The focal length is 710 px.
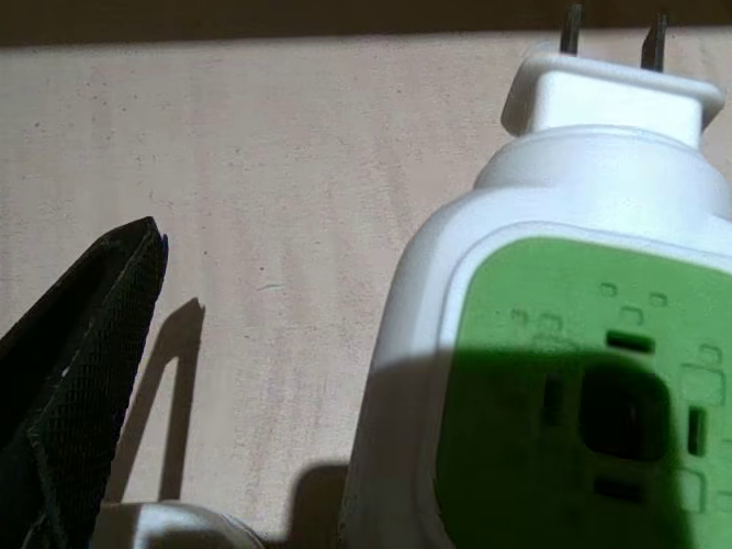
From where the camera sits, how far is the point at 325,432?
0.151m

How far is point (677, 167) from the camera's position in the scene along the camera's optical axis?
0.277 ft

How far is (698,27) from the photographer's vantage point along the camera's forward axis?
0.637 feet

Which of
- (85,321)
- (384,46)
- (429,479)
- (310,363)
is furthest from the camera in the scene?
(384,46)

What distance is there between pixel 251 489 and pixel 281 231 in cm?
6.0

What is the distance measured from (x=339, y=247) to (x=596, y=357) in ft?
0.337

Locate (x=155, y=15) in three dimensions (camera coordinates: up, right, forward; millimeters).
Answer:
(71, -58, 196)

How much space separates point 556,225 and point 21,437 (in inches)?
2.38

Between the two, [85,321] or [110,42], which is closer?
[85,321]

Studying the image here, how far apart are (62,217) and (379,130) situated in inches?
3.18

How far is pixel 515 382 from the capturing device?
2.76 inches

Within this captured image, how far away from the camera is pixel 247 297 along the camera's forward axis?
0.164 meters

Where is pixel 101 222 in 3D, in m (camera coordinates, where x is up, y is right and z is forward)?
(0.012, -0.064, 0.172)

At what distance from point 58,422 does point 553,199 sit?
60mm

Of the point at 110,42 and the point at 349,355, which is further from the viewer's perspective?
the point at 110,42

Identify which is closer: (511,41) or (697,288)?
(697,288)

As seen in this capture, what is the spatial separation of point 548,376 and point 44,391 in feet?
0.177

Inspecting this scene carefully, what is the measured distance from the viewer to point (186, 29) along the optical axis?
0.195 metres

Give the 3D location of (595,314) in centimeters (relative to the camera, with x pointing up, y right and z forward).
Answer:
(-0.4, 2.4, 7.3)

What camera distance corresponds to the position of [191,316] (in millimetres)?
162

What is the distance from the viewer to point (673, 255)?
77 mm

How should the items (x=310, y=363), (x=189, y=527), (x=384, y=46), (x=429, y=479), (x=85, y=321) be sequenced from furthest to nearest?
(x=384, y=46), (x=310, y=363), (x=189, y=527), (x=85, y=321), (x=429, y=479)

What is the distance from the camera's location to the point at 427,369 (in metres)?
0.072
